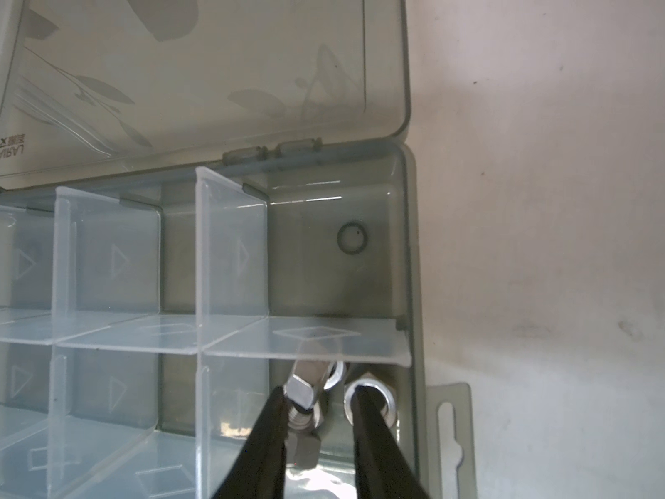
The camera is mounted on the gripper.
> Estimate how far from the lens the spot at pixel (148, 211) is. In millimetres, please. No need to be exact.
about 150 mm
> What depth would a depth sensor at the camera report for the spot at pixel (468, 282)? In millimetres, please. No need to be exact.
about 132 mm
> Depth order question: does the spot at pixel (555, 18) come after the spot at pixel (160, 429) going away from the camera? Write 1 for yes and 0 for no.
0
> Find the depth of the spot at pixel (87, 196). In millimetres, please. No need to be exact.
about 120 mm
> The spot at pixel (461, 90): less than 67 mm from camera? Write 1 for yes and 0 for no.
0
> Not the pixel distance, the real one: how far is the spot at pixel (87, 306) from the spot at pixel (148, 211)? In millimetres, please. No need to be exact.
about 54 mm
